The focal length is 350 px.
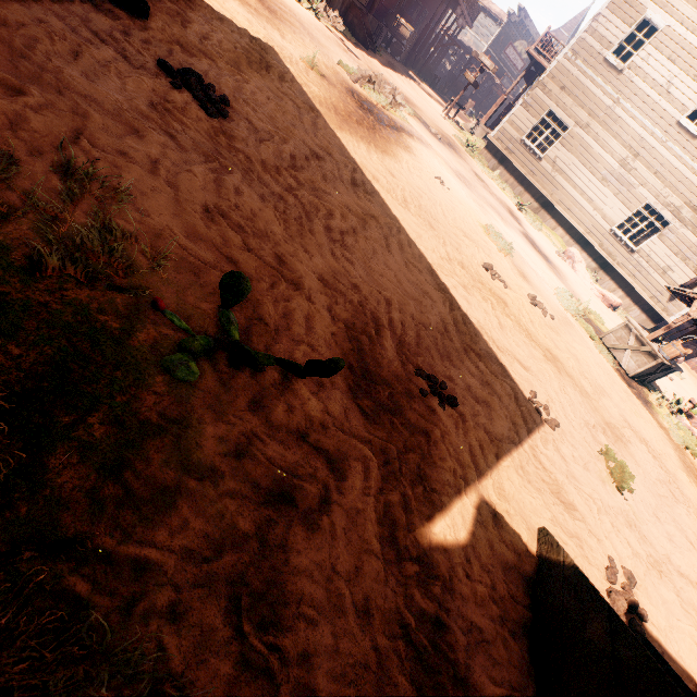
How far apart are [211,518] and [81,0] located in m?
5.50

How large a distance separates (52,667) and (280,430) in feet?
3.51

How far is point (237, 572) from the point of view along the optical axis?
1331mm

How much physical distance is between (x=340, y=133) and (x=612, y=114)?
50.4ft

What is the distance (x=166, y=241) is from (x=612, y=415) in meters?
7.05

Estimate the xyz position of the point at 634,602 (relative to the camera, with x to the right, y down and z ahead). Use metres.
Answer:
(2.47, 2.20, 3.02)

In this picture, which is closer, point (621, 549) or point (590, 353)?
point (621, 549)

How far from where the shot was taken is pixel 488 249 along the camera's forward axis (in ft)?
25.1

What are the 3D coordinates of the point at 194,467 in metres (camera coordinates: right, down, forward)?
(-0.64, 0.49, 1.44)

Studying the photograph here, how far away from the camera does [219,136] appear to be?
11.5ft

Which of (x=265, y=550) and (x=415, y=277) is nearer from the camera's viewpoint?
(x=265, y=550)

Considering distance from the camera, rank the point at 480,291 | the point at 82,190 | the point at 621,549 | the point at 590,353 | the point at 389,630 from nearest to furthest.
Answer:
1. the point at 389,630
2. the point at 82,190
3. the point at 621,549
4. the point at 480,291
5. the point at 590,353

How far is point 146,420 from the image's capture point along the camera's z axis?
4.76 feet

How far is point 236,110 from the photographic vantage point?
4406 millimetres

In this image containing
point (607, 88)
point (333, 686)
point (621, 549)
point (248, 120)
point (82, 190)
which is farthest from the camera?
point (607, 88)

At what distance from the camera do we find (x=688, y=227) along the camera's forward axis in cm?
1423

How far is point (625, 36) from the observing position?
46.0ft

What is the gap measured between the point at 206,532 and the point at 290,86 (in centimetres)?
730

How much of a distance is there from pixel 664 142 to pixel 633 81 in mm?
2812

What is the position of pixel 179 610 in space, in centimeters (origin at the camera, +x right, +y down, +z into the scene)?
(-57, 88, 117)

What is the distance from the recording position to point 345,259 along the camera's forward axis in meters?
3.71

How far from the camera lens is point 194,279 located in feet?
6.75

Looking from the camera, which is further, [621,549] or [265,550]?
[621,549]
